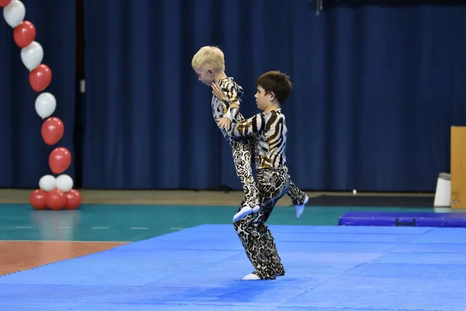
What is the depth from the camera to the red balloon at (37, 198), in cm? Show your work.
Edge pixels: (38, 189), (38, 209)
Actual size across the view ≈ 21.9 cm
Size in pixels = 209 - 189 = 20 px
Focal length ≈ 1830 px
Depth = focal length × actual size / size in pixels = 1830 × 21.9 / 20 = 2003.8 cm
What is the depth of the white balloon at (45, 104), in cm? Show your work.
Edge pixels: (45, 92), (45, 118)
Actual size across the view ≈ 28.1 cm
Size in pixels = 118 - 92 = 26 px
Depth = focal length × actual size / size in pixels = 1830 × 28.1 / 26 = 1977.8 cm
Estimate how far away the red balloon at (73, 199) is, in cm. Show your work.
Edge pixels: (73, 189), (73, 209)
Actual size across the view ≈ 21.7 cm
Size in pixels = 209 - 189 = 20 px
Depth = focal length × actual size / size in pixels = 1830 × 21.7 / 20 = 1985.5 cm
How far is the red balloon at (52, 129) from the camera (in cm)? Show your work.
Edge pixels: (52, 116), (52, 145)
Actual size across the view ≈ 30.2 cm
Size in pixels = 145 - 116 = 29 px
Depth = focal length × actual size / size in pixels = 1830 × 30.2 / 29 = 1905.7 cm
